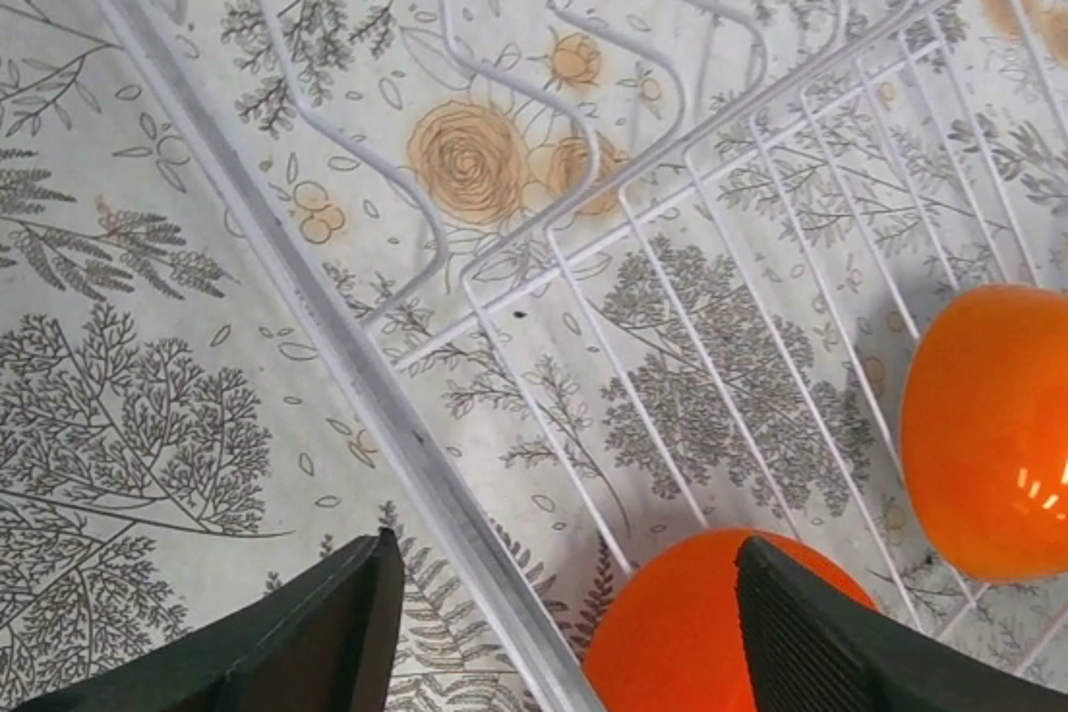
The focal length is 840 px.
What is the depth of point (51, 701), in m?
0.075
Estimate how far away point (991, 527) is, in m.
0.284
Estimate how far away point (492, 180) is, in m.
0.265
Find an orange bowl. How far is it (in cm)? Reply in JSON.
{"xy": [1045, 407], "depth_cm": 27.5}
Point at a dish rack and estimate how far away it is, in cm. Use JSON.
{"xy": [858, 93], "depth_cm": 33.5}
